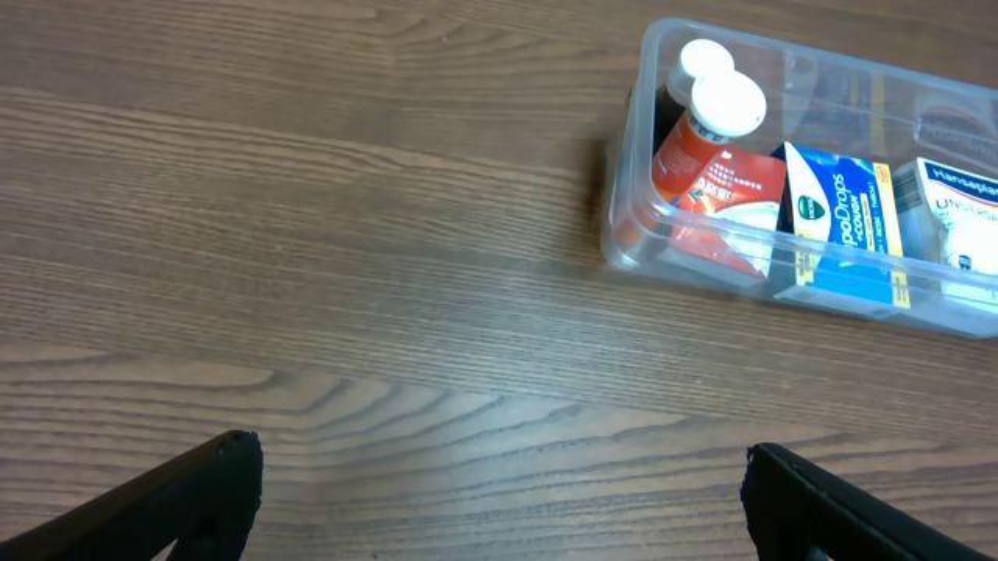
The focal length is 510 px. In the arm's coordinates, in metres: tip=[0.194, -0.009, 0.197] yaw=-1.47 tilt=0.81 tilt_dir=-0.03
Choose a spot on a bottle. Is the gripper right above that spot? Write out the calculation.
Bottle: pixel (705, 59)
Where the gripper would land: (447, 462)
Offset right in the picture: about 0.118 m
Offset up in the picture: about 0.197 m
Picture right, in the arm's axes = (cos(yaw), sin(yaw)) = (cos(-1.47), sin(-1.47)) = (0.101, -0.995)
Picture up, in the arm's axes = (-sin(yaw), cos(yaw)) = (0.995, 0.101)
Move = offset right * picture right + offset up * picture up = 0.118 * (0.101, -0.995) + 0.197 * (0.995, 0.101) = (0.208, -0.098) m
Target = tip + move = (0.194, -0.009) + (0.208, -0.098) = (0.402, -0.107) m
Distance to move = sqrt(0.208^2 + (-0.098)^2) = 0.230 m
Lined up (within 0.02 m)? 0.230 >= 0.02, so no
